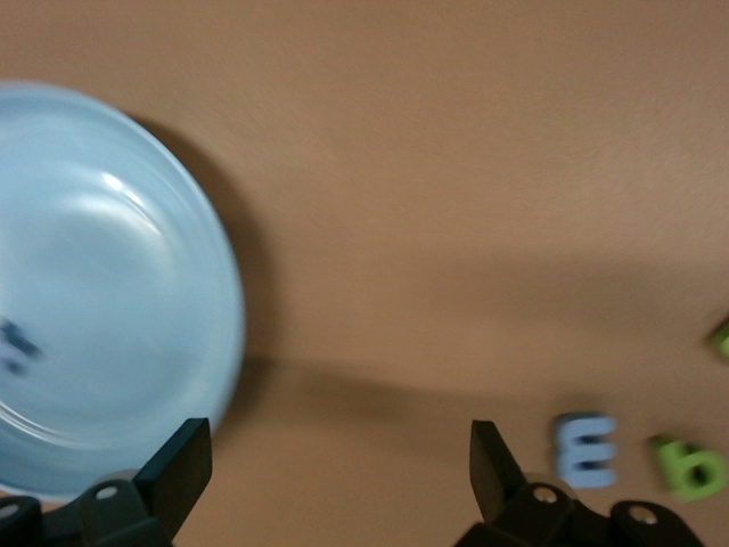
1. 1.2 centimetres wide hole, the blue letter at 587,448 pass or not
no
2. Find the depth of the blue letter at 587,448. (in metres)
0.215
